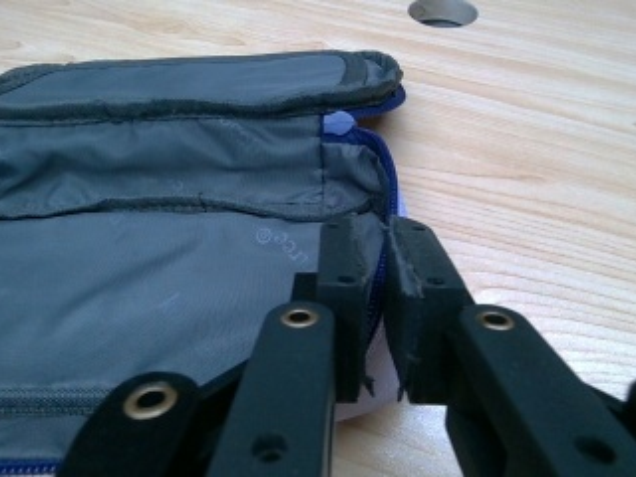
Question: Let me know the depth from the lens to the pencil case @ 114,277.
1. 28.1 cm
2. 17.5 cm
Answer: 2

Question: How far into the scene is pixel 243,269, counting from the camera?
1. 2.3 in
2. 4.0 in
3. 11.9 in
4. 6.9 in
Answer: 4

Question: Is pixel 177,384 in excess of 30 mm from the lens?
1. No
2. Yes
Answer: 2

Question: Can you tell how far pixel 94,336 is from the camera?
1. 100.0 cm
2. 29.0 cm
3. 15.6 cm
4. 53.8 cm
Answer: 3

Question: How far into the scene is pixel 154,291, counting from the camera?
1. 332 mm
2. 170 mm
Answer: 2

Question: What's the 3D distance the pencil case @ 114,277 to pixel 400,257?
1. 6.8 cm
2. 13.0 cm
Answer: 2

